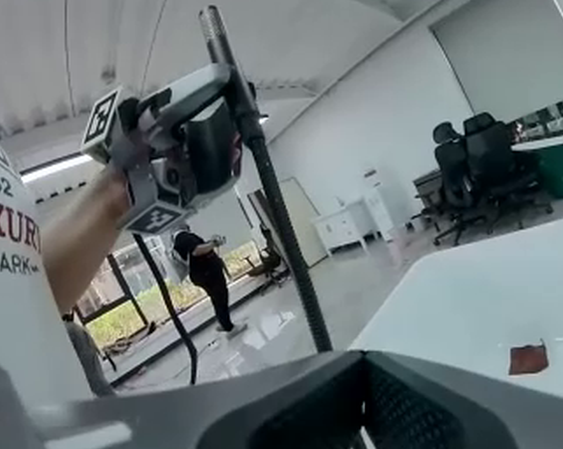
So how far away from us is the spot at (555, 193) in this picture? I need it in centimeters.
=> 167.2 cm
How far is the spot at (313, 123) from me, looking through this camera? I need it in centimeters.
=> 471.2 cm
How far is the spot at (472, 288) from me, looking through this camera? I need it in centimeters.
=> 83.6 cm
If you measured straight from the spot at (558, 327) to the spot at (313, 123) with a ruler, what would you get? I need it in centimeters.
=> 473.9 cm
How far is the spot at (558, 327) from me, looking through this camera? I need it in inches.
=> 22.1 in
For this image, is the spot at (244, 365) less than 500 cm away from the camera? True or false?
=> true
